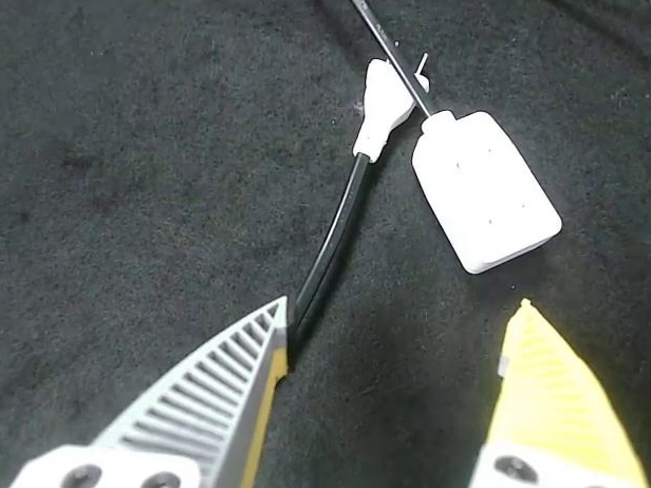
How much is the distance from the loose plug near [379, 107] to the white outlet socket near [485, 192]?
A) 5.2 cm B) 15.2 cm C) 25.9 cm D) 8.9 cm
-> A) 5.2 cm
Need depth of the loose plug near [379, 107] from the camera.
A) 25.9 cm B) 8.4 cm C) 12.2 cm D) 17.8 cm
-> D) 17.8 cm
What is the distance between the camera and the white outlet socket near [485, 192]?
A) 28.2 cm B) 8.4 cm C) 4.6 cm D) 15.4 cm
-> D) 15.4 cm
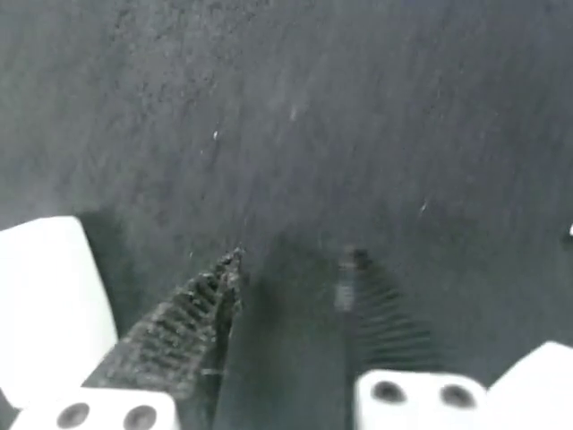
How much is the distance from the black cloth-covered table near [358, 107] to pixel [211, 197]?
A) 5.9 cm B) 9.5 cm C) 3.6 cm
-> A) 5.9 cm
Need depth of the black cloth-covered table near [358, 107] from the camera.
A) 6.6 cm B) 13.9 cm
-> B) 13.9 cm
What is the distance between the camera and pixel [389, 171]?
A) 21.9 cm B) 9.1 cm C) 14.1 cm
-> C) 14.1 cm
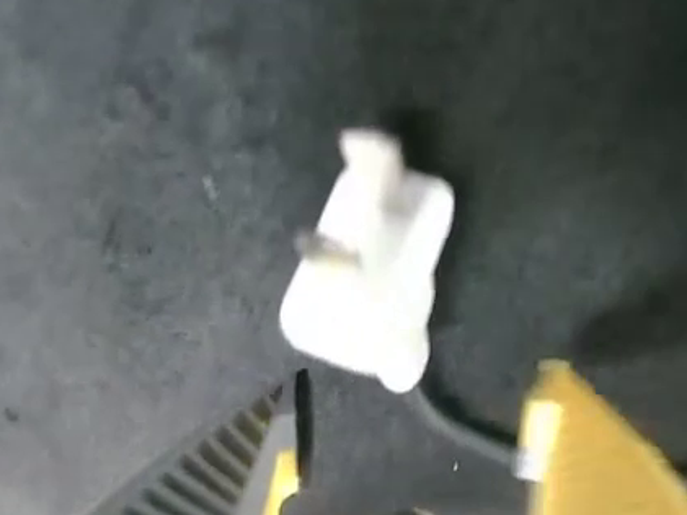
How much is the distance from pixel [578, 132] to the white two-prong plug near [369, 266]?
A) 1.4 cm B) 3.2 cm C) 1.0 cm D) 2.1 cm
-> B) 3.2 cm
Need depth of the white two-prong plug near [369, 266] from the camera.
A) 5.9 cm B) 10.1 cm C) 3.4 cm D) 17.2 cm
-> B) 10.1 cm
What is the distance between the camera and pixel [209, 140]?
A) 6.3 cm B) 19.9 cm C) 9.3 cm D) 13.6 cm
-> C) 9.3 cm
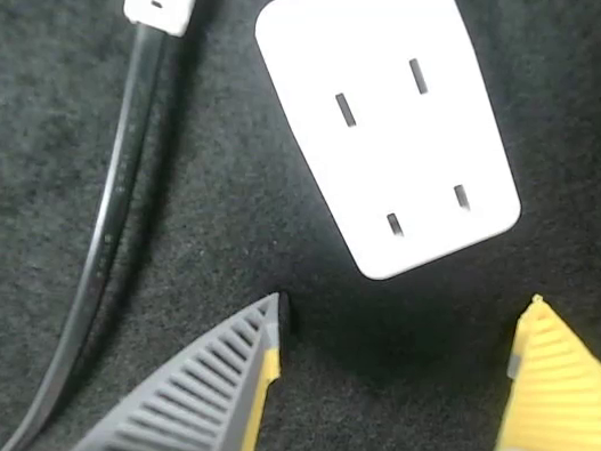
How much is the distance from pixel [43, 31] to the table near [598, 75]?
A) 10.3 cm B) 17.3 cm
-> A) 10.3 cm
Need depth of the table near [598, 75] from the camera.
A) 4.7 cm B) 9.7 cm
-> B) 9.7 cm
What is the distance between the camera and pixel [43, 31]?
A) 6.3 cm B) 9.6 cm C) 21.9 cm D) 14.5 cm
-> B) 9.6 cm
